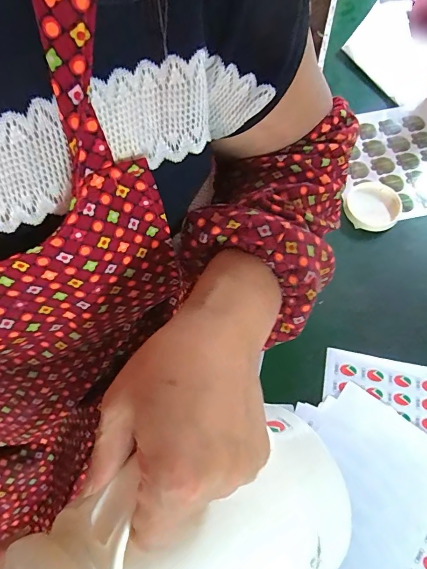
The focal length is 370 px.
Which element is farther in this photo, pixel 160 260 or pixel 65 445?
pixel 65 445

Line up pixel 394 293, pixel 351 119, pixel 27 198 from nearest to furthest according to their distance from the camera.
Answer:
pixel 27 198 → pixel 351 119 → pixel 394 293

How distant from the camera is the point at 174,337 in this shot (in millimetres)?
199

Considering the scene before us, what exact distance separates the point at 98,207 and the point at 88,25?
8.2 centimetres

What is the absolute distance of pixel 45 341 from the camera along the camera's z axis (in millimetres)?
265

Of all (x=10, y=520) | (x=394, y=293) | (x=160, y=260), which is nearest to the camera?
(x=160, y=260)

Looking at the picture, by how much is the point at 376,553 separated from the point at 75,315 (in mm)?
391

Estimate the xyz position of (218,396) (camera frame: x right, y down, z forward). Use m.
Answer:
(0.002, 0.056, 0.187)

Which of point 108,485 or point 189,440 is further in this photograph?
point 108,485

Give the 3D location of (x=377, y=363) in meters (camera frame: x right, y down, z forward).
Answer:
(0.207, 0.100, 0.473)

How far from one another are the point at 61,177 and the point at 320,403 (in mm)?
395

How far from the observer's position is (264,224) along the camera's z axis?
0.221 metres

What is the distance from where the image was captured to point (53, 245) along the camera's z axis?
195 mm

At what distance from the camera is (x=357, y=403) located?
452mm

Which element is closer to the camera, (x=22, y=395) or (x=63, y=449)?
(x=22, y=395)

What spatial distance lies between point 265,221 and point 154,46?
4.16 inches

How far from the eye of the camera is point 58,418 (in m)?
0.364

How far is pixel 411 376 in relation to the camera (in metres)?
0.464

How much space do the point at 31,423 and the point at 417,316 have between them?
48.2 centimetres

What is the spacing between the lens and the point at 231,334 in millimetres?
204

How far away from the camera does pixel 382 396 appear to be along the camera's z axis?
18.13 inches

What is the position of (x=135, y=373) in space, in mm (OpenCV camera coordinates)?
(-41, 46, 194)

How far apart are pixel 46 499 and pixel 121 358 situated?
0.197 meters
